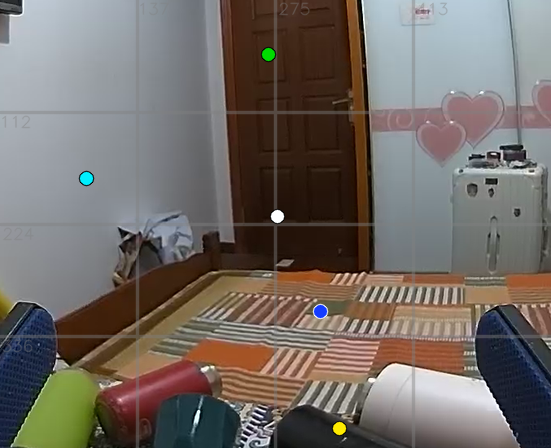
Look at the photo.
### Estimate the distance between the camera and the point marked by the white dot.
3.08 m, roughly.

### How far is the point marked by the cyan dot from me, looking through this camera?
Looks like 1.94 m.

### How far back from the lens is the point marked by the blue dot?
About 1.25 m.

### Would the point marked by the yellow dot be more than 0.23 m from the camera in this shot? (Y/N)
Y

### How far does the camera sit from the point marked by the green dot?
The point marked by the green dot sits about 2.90 m away.

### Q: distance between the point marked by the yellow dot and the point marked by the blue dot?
About 0.90 m.

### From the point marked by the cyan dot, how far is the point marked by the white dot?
Roughly 1.39 m in a straight line.

